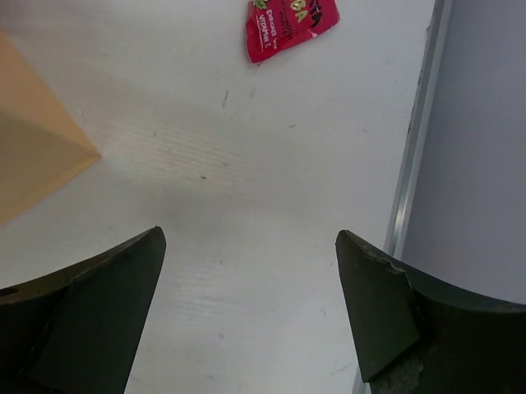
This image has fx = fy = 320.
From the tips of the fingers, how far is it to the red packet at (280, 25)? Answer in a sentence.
From the end effector fingertips to the red packet at (280, 25) it is 20.1cm.
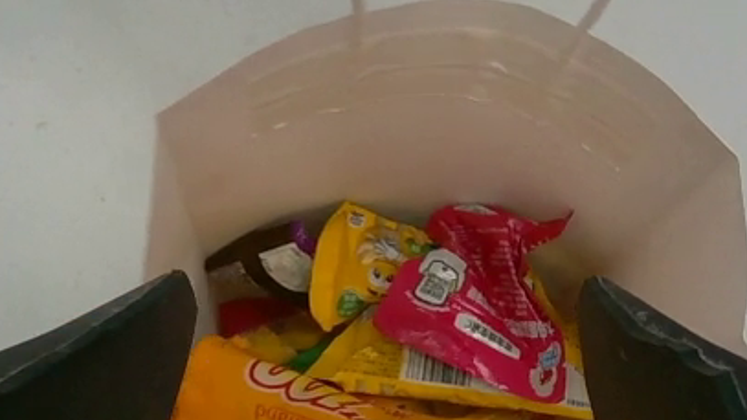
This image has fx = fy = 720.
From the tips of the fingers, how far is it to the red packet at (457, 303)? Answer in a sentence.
From the end effector fingertips to the red packet at (457, 303) it is 17.1cm.
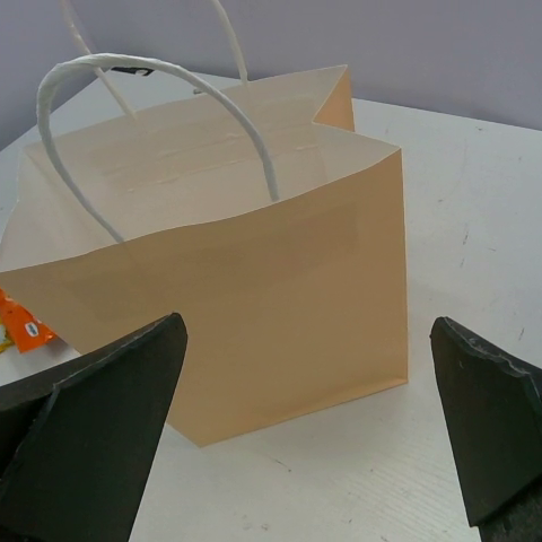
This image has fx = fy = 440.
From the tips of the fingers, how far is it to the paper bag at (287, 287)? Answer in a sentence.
From the end effector fingertips to the paper bag at (287, 287) it is 11.4cm.
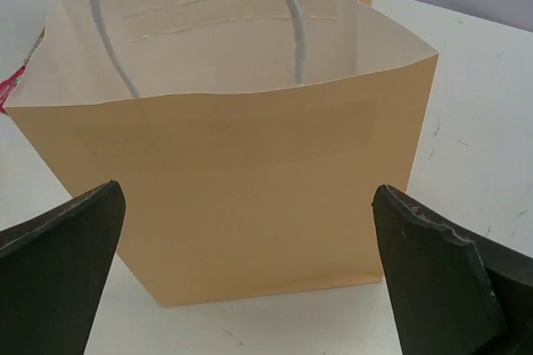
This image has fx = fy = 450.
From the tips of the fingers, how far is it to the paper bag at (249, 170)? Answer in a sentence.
From the end effector fingertips to the paper bag at (249, 170) it is 10.4cm.
